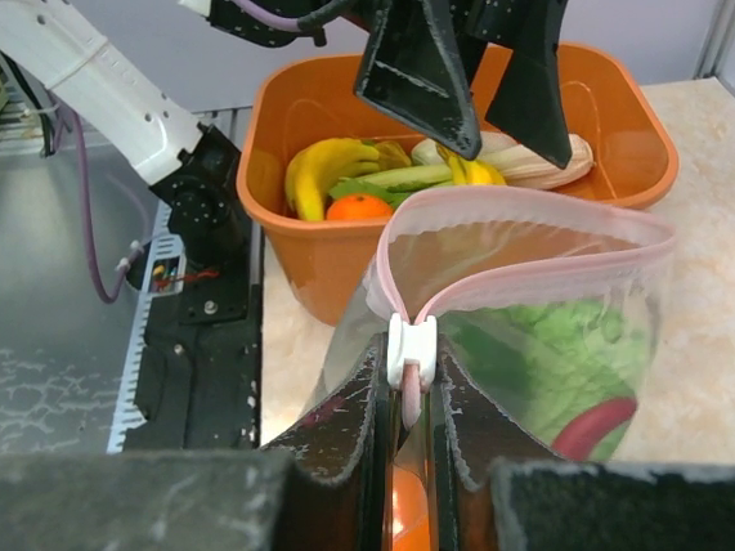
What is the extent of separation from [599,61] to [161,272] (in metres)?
0.539

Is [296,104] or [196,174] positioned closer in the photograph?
[196,174]

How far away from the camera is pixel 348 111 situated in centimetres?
66.1

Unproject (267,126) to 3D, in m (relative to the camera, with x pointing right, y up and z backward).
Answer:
(-0.099, 0.150, -0.573)

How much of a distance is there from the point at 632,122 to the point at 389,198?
0.267 meters

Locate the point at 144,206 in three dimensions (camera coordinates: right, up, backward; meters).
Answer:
(-0.279, 0.087, -0.736)

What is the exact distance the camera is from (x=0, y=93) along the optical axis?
36.26 inches

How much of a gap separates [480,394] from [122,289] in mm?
616

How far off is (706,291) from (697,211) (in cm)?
13.0

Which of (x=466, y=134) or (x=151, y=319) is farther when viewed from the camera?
(x=151, y=319)

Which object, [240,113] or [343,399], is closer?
[343,399]

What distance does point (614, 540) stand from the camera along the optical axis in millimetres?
29

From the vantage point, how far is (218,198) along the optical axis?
1.828ft

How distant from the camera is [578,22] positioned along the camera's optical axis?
0.806 meters

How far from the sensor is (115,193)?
29.93 inches

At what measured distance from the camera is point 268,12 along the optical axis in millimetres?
379

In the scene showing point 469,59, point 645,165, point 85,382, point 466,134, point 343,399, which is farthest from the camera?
point 85,382

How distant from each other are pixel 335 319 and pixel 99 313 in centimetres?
25.8

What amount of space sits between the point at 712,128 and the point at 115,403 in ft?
2.693

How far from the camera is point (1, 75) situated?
0.935 meters

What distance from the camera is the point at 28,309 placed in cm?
63.8

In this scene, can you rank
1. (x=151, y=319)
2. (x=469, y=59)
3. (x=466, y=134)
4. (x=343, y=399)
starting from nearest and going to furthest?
(x=343, y=399)
(x=466, y=134)
(x=469, y=59)
(x=151, y=319)

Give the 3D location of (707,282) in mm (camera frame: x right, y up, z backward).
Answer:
(370, -8, -567)
